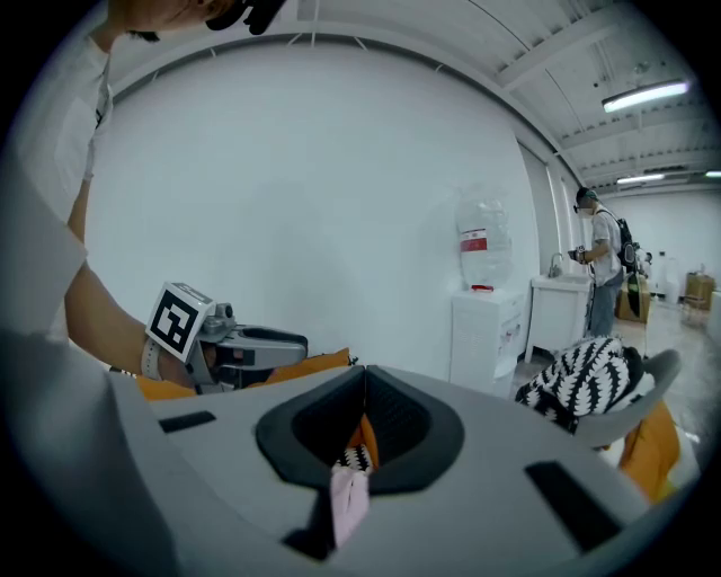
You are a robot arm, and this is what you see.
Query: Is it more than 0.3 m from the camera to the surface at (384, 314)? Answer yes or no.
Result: yes
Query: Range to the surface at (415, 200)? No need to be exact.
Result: 0.80 m
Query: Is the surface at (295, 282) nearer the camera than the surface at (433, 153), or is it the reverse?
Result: the surface at (295, 282)
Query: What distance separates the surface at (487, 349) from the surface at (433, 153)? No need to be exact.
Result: 1.11 m
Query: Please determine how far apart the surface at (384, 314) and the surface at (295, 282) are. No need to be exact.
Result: 0.43 m
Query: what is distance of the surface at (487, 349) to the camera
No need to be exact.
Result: 0.69 m
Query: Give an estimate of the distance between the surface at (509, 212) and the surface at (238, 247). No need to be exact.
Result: 1.76 m
